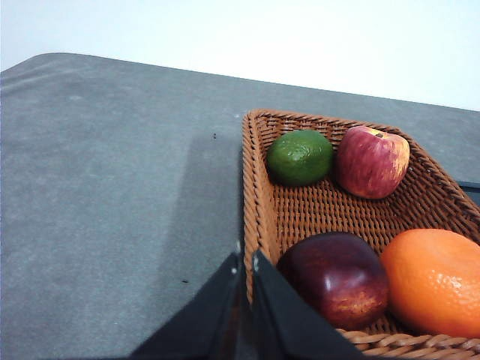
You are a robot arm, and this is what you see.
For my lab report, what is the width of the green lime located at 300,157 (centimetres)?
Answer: approx. 7 cm
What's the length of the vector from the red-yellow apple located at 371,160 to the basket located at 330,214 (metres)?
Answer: approx. 0.07 m
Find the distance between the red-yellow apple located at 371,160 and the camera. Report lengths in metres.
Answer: approx. 0.33 m
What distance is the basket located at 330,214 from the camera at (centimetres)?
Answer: approx. 34 cm
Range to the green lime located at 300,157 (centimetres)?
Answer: approx. 34 cm
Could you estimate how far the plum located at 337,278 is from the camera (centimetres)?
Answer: approx. 19 cm
